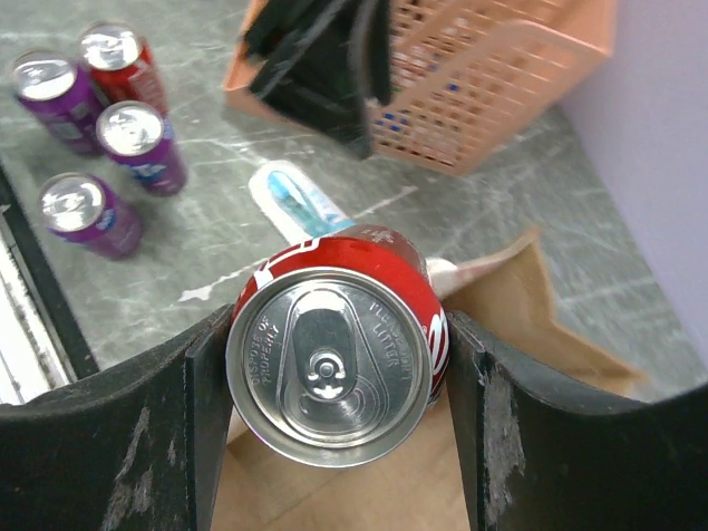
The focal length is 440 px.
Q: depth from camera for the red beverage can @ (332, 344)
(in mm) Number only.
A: 114
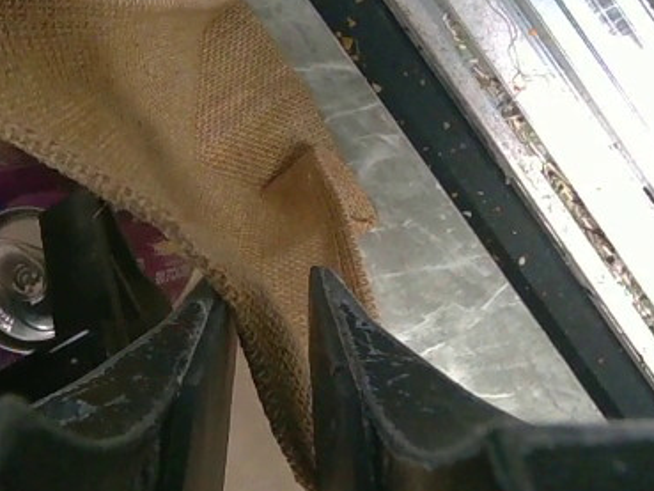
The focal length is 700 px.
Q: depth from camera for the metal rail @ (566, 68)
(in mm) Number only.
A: 326
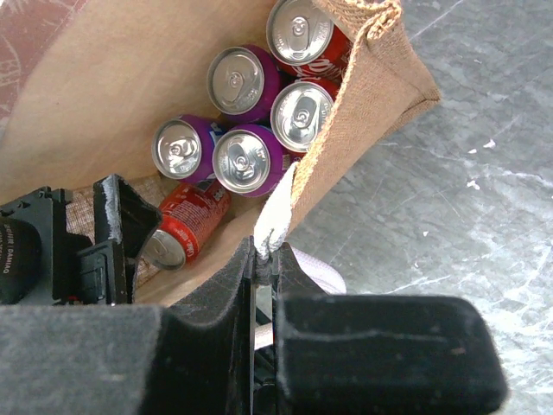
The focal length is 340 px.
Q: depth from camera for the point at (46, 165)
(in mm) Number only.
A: 284
